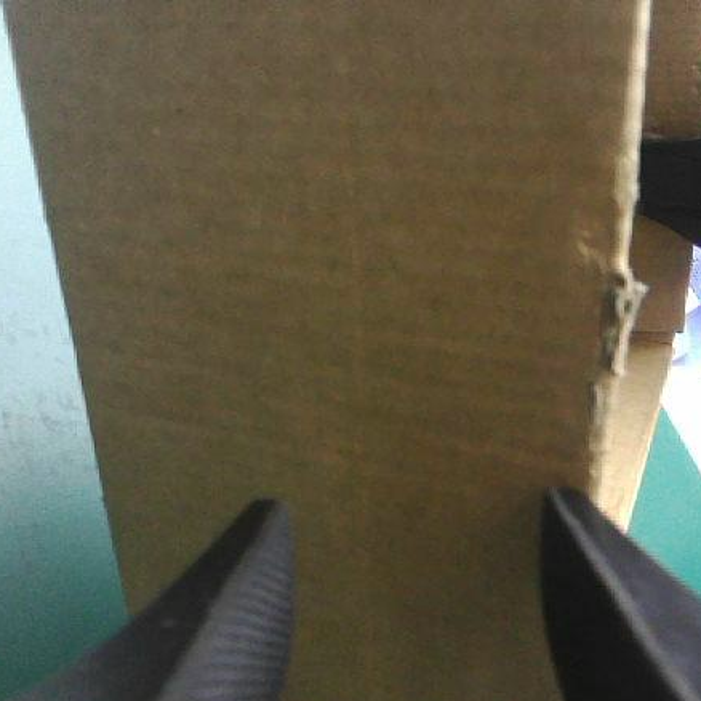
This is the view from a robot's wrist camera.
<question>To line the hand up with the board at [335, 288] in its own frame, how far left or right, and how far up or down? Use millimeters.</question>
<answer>13 mm to the left, 38 mm up</answer>
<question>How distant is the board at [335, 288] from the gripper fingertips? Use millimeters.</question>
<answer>42 mm</answer>
